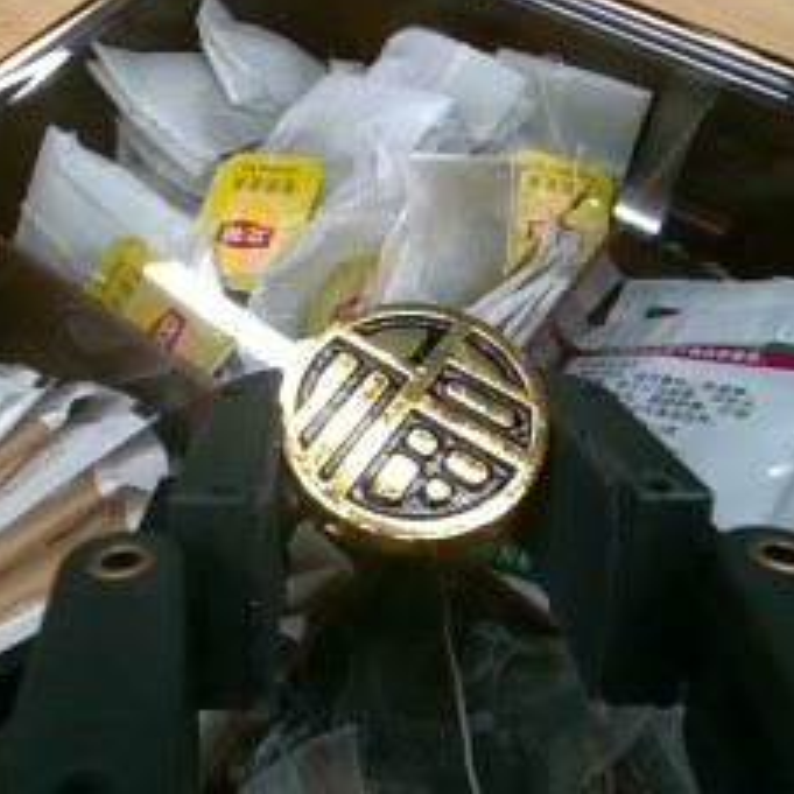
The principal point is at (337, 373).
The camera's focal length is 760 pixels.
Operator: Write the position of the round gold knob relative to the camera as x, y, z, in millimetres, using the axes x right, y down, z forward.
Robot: (9, 5, 90)
